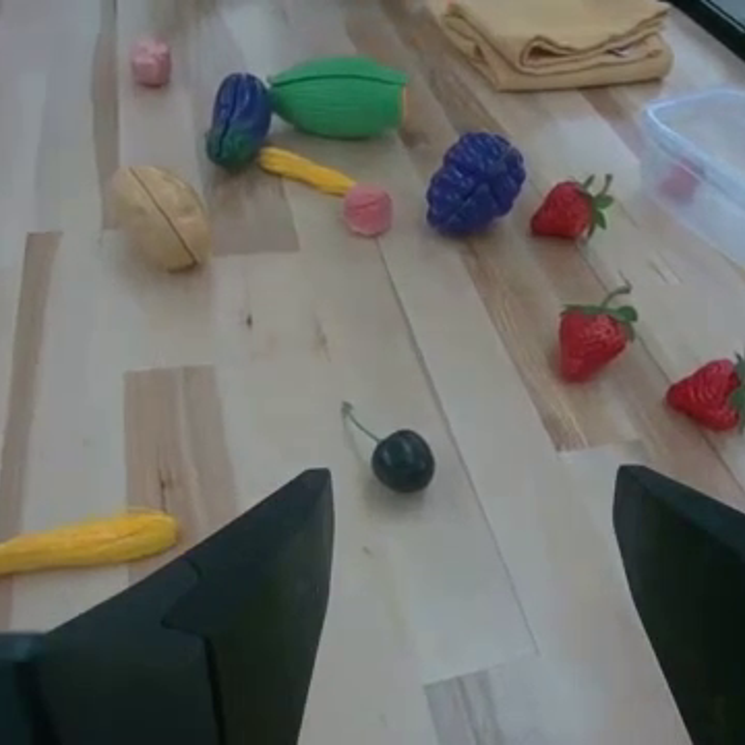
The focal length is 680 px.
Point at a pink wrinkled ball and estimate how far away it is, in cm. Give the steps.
Pixel: (365, 207)
Opposite edges: (368, 185), (368, 236)
Size in pixels = 236 − 185 = 51 px
True size ≈ 2.8 cm
Distance from the camera = focal length × true size / size in pixels = 680 × 2.8 / 51 = 37.3 cm
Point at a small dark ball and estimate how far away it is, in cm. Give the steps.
Pixel: (402, 454)
Opposite edges: (373, 461), (433, 461)
Size in pixels = 433 − 373 = 60 px
True size ≈ 2.3 cm
Distance from the camera = focal length × true size / size in pixels = 680 × 2.3 / 60 = 26.1 cm
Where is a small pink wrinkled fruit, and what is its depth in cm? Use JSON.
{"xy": [150, 61], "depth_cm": 43.8}
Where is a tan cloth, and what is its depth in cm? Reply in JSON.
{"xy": [545, 44], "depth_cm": 52.2}
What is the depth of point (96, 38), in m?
0.48
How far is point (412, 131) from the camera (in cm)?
46.6
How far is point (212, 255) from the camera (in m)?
0.35
